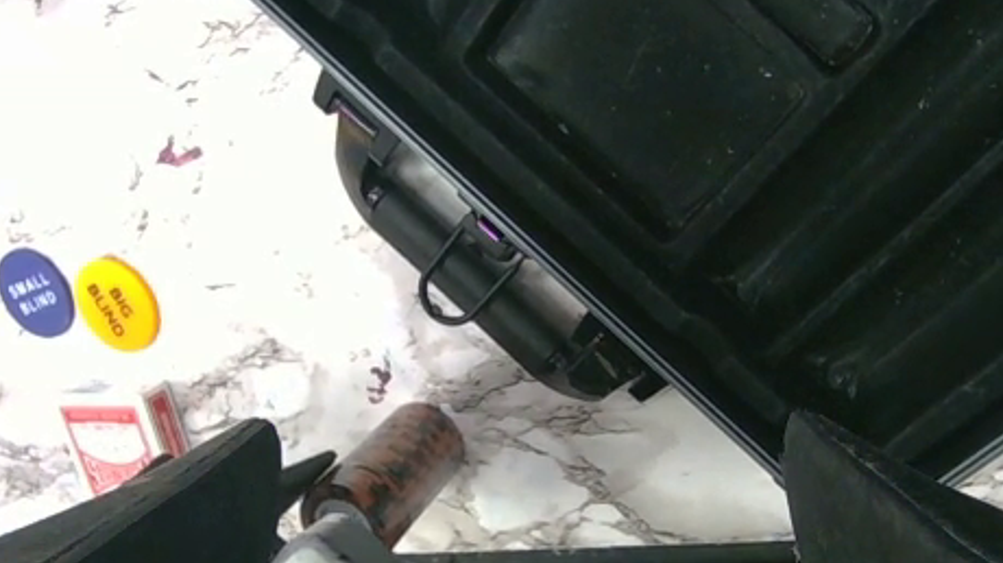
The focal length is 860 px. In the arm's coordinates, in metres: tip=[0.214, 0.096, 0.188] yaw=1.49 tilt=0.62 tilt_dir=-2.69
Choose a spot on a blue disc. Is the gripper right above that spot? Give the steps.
Blue disc: pixel (38, 297)
Going straight down, the gripper lands at: (708, 234)
Offset right in the image: about -0.346 m
Offset up in the image: about -0.060 m
Image right, in the arm's axes = (cos(yaw), sin(yaw)) = (cos(1.49), sin(1.49)) = (0.081, 0.997)
Image up, in the arm's axes = (-sin(yaw), cos(yaw)) = (-0.997, 0.081)
Move = offset right * image right + offset up * image up = -0.346 * (0.081, 0.997) + (-0.060) * (-0.997, 0.081) = (0.032, -0.350) m
Goal = tip + move = (0.214, 0.096) + (0.032, -0.350) = (0.246, -0.254) m
Distance to move = sqrt(0.032^2 + (-0.350)^2) = 0.351 m
Lined up (within 0.02 m)? 0.351 >= 0.02, so no
